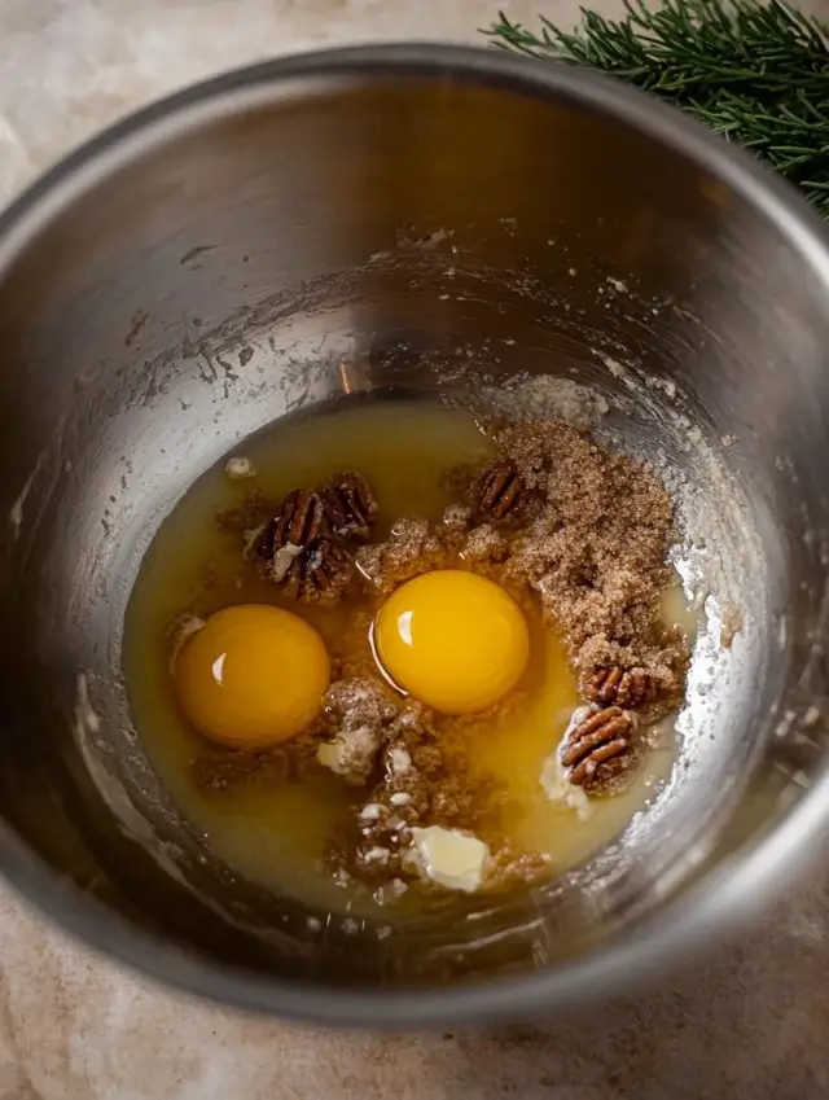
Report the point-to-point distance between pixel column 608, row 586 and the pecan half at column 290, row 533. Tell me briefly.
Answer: Around 0.085 meters.
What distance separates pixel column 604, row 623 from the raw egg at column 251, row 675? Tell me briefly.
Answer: 0.092 meters or so.
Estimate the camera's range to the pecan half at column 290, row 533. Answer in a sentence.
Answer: The depth is 0.434 meters.
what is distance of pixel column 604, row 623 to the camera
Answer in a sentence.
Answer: The depth is 0.424 meters.
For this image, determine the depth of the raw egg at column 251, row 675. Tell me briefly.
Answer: About 0.412 meters.
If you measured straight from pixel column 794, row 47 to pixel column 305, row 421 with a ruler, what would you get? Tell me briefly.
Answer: Around 0.163 meters.
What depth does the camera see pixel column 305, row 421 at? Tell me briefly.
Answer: 0.460 meters from the camera.
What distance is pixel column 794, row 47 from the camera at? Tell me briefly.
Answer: 0.416 meters, roughly.
